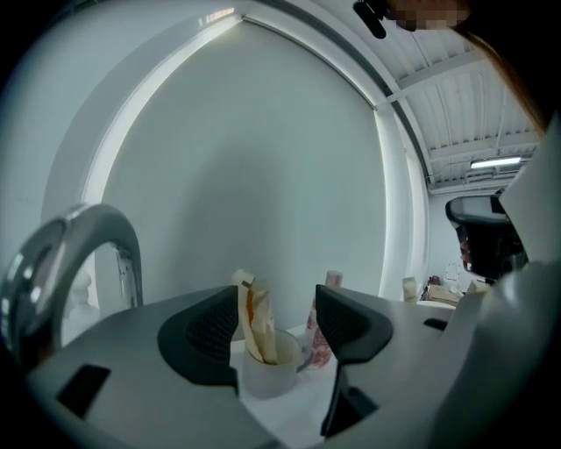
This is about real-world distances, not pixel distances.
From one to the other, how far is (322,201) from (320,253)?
22.4 cm

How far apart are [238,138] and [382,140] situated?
1481 millimetres

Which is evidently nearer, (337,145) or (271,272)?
(271,272)

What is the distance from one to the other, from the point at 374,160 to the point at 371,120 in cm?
57.3

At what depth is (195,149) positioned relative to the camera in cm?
32.0

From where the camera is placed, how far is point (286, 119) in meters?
0.480

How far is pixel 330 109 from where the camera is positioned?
643 mm

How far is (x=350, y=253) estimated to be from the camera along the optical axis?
0.663 meters

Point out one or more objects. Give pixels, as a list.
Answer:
- toothbrush (249, 316)
- cup (270, 372)

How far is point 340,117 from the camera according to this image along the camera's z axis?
691 millimetres

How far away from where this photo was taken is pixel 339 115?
0.689m

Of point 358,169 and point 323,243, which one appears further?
point 358,169

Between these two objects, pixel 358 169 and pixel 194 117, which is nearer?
pixel 194 117

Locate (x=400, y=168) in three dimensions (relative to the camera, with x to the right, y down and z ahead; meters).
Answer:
(1.098, -0.503, 0.921)

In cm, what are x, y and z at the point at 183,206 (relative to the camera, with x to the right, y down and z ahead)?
(-26.2, -4.6, 31.0)

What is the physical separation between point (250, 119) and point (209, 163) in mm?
232

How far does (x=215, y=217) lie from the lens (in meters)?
0.352

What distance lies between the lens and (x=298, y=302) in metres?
0.489
